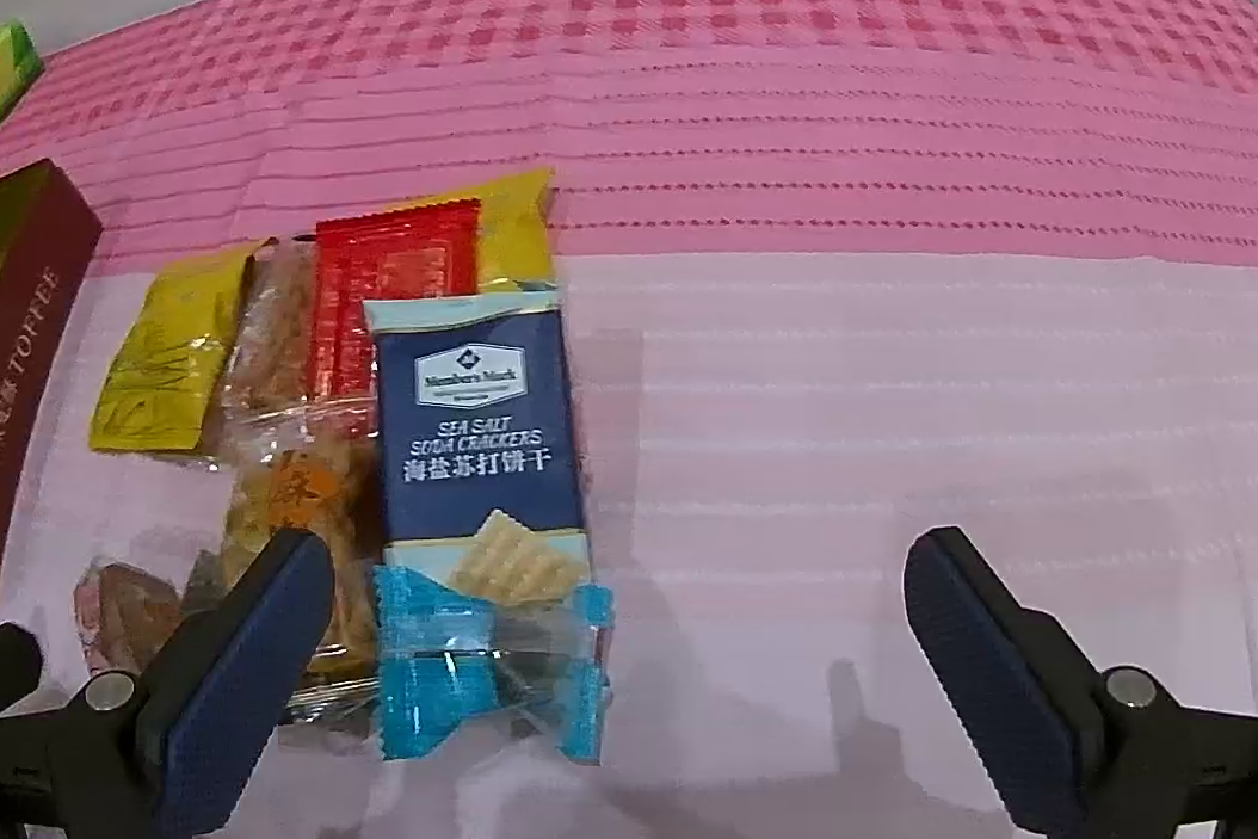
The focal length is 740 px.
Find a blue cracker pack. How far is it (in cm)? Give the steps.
Location: (473, 375)
Edge pixels: (381, 444), (571, 428)
Size in pixels = √((571 − 381)² + (444 − 428)²) = 191 px
Physical size ≈ 5.1 cm
Distance from the camera = focal length × physical size ÷ size in pixels = 740 × 5.1 ÷ 191 = 19.8 cm
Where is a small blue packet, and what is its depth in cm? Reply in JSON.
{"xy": [452, 655], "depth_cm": 14.3}
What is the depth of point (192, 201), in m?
0.327
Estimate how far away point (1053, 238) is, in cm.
24.4
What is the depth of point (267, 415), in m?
0.214
